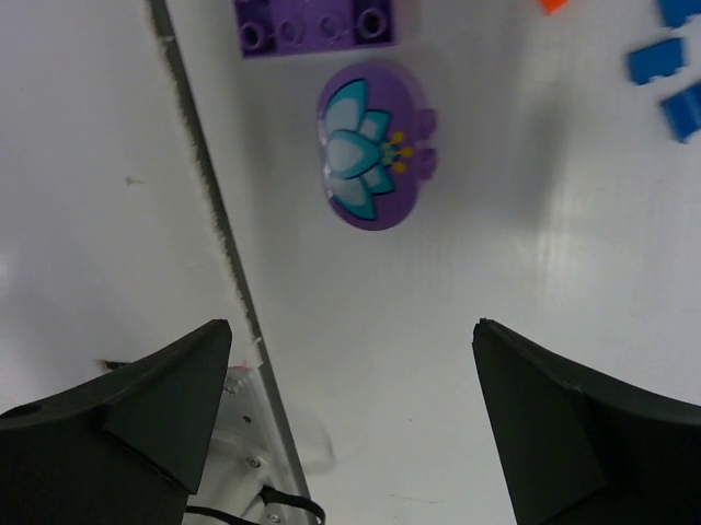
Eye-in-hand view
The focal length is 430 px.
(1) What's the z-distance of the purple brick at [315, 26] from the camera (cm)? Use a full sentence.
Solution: The distance between the camera and the purple brick at [315, 26] comes out to 15.8cm.
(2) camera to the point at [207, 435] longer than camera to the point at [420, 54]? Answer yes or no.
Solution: No
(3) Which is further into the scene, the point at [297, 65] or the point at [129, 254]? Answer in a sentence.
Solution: Seen from the camera, of the point at [297, 65] and the point at [129, 254] the further one is the point at [129, 254].
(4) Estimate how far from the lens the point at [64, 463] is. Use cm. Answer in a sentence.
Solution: The image puts the point at [64, 463] at a depth of 6.4cm.
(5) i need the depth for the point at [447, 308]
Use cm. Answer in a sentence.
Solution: Along the camera's viewing axis, the point at [447, 308] is 22.0cm out.
